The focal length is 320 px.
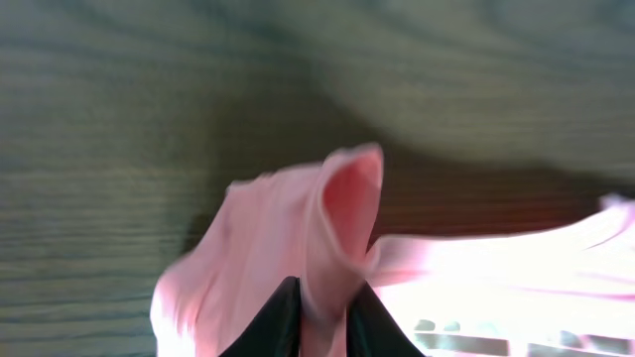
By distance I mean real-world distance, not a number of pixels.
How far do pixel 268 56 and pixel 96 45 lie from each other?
0.097 meters

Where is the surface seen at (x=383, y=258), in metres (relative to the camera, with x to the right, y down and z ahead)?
(0.037, 0.047, 0.192)

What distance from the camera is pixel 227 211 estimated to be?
0.181m

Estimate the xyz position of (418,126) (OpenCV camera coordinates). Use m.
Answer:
(0.064, -0.035, 0.211)

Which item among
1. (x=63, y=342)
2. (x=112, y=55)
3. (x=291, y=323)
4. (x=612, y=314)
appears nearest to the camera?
(x=291, y=323)

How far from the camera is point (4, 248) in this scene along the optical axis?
0.162 meters

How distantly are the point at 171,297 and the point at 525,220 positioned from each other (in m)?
0.225

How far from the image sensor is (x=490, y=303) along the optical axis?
0.659ft

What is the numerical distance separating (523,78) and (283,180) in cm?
18.8

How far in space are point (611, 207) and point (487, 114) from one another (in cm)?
11.4

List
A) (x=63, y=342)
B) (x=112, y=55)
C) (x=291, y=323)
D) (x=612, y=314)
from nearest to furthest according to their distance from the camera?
(x=291, y=323) < (x=63, y=342) < (x=112, y=55) < (x=612, y=314)

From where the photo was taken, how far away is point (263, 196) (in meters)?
0.182

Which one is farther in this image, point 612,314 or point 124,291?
point 612,314

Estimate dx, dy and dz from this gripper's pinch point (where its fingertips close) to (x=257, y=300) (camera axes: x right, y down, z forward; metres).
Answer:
(-0.031, 0.028, 0.068)

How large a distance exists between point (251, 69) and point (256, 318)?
16.2 centimetres

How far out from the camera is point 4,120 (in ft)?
0.554

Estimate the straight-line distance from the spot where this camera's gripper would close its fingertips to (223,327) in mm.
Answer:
96

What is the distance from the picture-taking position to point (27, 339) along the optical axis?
0.522 ft

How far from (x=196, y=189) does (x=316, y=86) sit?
0.311 feet

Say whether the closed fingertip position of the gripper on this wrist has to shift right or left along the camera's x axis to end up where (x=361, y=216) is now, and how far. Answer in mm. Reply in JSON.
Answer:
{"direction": "right", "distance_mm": 26}

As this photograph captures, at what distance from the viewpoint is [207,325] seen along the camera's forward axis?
0.166m

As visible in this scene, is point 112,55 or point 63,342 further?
point 112,55

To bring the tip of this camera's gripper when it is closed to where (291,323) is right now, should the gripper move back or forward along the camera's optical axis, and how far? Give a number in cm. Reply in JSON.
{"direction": "back", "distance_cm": 2.4}

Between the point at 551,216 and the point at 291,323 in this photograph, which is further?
the point at 551,216

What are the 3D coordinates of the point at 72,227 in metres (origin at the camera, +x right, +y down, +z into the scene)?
(-0.131, 0.025, 0.168)

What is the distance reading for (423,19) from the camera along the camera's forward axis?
8.71 inches

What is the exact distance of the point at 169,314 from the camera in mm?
166
